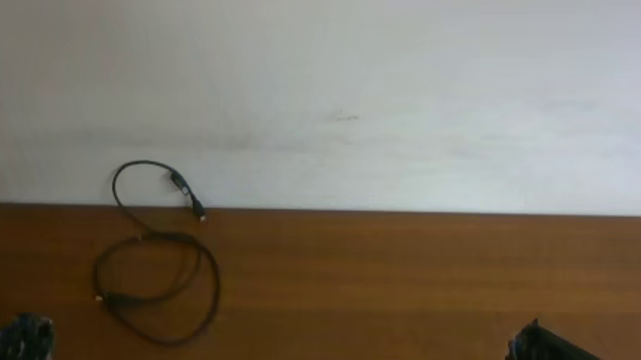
[request] Under 20 cm from the camera, pixel column 196, row 39? (yes/no)
[reply] No
[request] Work out how much farther pixel column 301, row 188 lies from the camera than pixel column 375, row 44 does.
[reply] 17.0 cm
[request] Please report the distance between the lens and pixel column 567, row 45.
[reply] 49.9 cm
[request] ok so pixel column 230, row 20 and pixel column 447, row 171, which one is further away from the camera in this shot
[reply] Pixel column 447, row 171
[request] Given 30 cm, is pixel column 244, row 66 nearer the camera than that? (yes/no)
[reply] No
[request] How far from pixel column 447, row 171 is pixel column 196, row 39?
[reply] 35.4 cm
